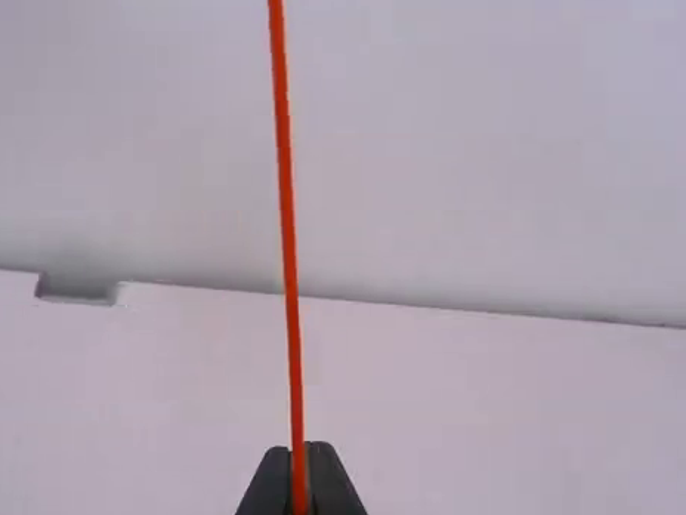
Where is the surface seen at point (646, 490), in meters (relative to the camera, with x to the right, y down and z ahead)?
(0.254, 0.196, 0.500)

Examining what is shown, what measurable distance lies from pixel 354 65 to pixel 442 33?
0.07m

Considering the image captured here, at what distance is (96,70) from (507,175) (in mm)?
352

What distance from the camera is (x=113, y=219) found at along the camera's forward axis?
0.48 m

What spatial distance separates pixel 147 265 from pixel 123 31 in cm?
21.0

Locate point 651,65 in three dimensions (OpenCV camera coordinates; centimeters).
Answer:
(24.9, -15.5, 48.7)

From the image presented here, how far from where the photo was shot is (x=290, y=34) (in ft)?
1.35

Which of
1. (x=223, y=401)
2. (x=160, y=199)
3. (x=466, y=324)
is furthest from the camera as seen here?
(x=466, y=324)

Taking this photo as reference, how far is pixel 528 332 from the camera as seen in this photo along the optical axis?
61.6 centimetres

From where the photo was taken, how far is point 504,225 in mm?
571

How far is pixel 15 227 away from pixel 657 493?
1.916 ft

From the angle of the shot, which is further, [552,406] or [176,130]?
[552,406]

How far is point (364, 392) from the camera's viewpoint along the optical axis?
0.49 meters

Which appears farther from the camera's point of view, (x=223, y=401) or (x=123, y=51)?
(x=223, y=401)

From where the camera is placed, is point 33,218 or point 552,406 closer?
point 33,218

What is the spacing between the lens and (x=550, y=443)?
508 millimetres

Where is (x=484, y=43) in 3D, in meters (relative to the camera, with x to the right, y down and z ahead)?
(0.105, -0.161, 0.445)

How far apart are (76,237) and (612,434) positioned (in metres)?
0.51

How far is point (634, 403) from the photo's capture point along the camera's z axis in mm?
581

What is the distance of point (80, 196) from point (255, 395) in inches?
8.50

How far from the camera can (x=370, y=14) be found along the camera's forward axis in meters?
0.41

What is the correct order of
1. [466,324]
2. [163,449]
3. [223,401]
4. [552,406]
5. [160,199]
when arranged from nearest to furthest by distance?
[163,449]
[223,401]
[160,199]
[552,406]
[466,324]

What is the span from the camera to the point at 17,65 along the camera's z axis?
15.19 inches
